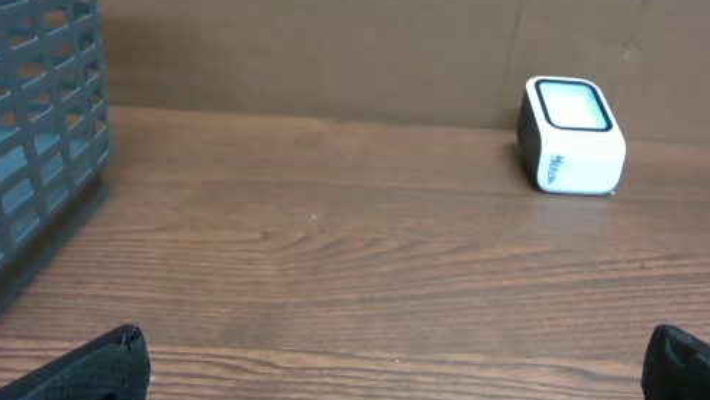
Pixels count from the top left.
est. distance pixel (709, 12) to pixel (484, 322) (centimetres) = 49.4
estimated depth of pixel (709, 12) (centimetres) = 52.0
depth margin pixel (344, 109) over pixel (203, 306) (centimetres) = 29.4
